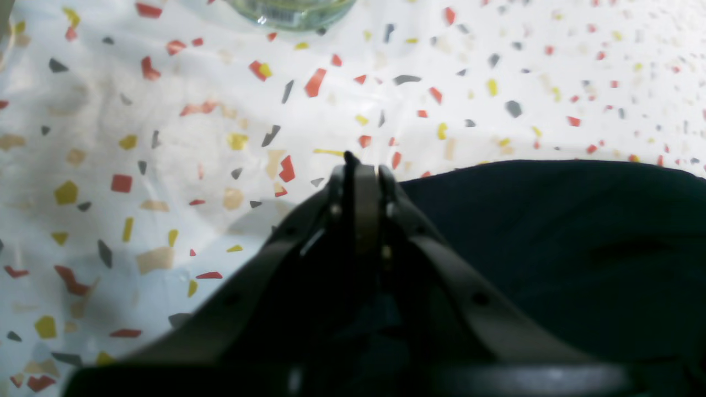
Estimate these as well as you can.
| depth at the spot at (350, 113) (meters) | 0.199 |
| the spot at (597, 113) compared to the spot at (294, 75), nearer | spot at (294, 75) |
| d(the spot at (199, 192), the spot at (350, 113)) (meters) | 0.106 |
